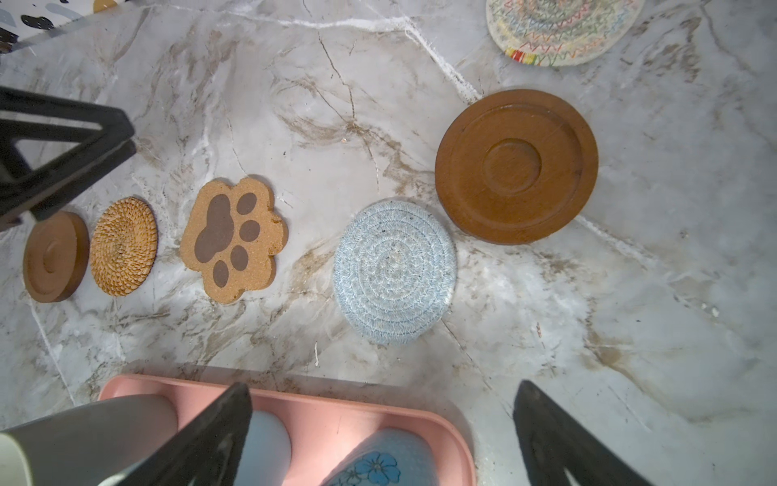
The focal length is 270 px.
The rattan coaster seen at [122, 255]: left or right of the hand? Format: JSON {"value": "left"}
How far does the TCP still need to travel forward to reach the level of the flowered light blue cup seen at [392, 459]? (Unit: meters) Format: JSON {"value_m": 0.022}
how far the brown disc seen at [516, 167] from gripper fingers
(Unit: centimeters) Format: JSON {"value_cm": 17.8}
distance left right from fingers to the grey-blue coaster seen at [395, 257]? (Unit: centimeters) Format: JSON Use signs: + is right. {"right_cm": 1.3}
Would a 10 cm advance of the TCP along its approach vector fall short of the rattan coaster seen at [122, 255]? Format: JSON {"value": true}
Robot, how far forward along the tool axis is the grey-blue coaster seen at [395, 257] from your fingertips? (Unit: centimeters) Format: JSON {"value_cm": 12.9}
